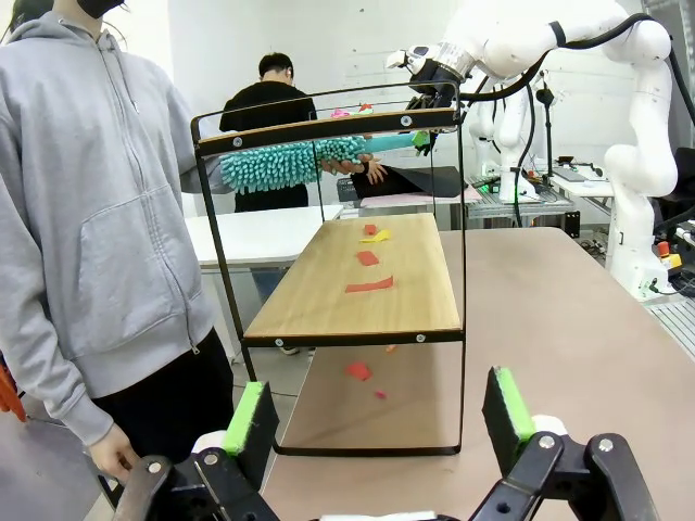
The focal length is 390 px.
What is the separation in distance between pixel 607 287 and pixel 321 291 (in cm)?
58.6

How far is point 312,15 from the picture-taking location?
2.819 m

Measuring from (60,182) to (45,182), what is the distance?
21 millimetres

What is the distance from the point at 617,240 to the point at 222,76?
7.336 feet

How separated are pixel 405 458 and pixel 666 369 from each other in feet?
1.294

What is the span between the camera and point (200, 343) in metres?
0.644

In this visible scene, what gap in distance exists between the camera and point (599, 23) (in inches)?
21.57

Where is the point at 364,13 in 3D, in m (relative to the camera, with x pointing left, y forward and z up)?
(-0.073, 2.781, 2.250)

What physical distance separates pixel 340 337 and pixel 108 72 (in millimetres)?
499

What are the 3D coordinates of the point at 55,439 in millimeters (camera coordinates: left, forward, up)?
(1571, 1508, -831)

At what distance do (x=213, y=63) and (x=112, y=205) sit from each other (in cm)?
195.9

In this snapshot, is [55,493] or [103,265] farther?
[55,493]

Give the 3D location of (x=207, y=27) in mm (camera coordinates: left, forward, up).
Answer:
(851, 1824, 1458)

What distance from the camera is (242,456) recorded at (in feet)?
0.335

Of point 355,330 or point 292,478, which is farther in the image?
point 292,478

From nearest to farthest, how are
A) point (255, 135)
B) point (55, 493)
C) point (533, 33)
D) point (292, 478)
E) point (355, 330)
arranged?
point (255, 135), point (355, 330), point (292, 478), point (533, 33), point (55, 493)

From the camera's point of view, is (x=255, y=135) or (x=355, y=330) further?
(x=355, y=330)

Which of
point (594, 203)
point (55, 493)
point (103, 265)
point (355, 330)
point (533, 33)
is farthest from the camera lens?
point (594, 203)

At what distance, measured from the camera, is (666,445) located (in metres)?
0.315

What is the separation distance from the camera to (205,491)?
8.7cm

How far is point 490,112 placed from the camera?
7.533ft

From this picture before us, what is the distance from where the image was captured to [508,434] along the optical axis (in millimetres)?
107

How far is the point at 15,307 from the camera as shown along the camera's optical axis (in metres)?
0.324
